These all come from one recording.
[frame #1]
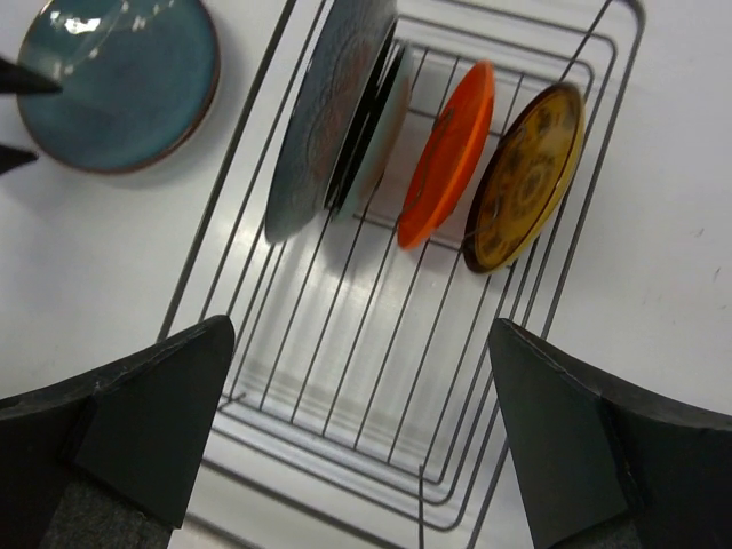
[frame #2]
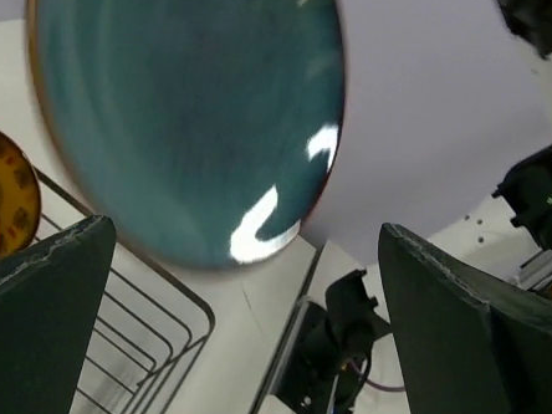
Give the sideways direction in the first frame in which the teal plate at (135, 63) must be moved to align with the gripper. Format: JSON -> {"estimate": "right"}
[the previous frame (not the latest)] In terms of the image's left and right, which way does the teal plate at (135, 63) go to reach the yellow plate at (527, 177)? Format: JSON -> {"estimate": "right"}
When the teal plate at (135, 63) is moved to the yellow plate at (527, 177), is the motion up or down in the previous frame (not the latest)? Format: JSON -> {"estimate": "down"}
